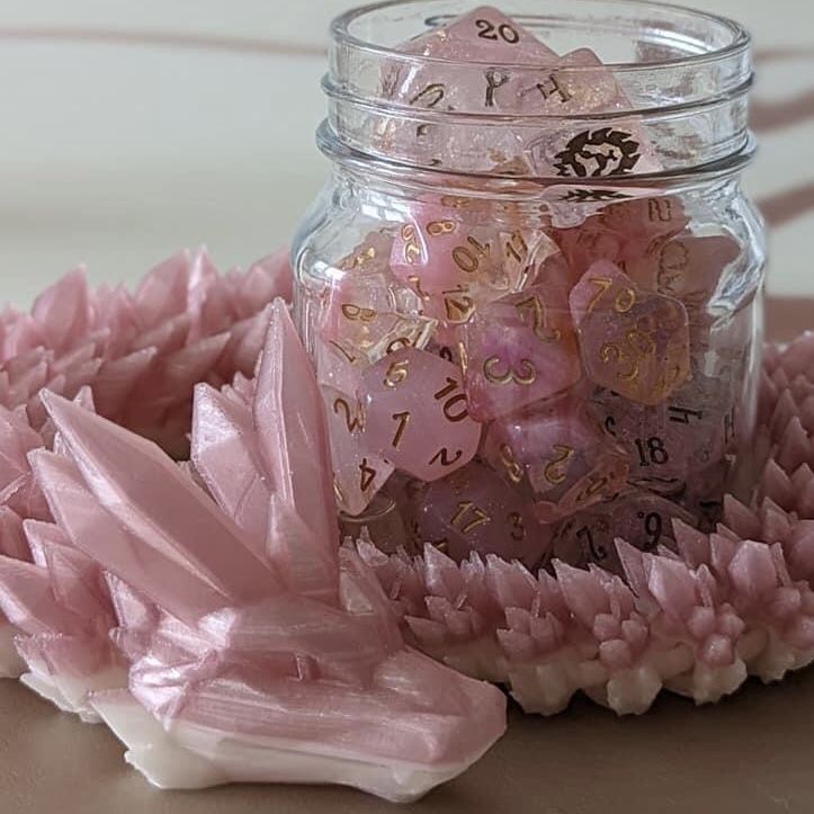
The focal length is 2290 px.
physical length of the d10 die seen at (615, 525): 2 centimeters.
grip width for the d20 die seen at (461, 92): 3 centimeters.
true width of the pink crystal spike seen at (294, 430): 1 centimeter.
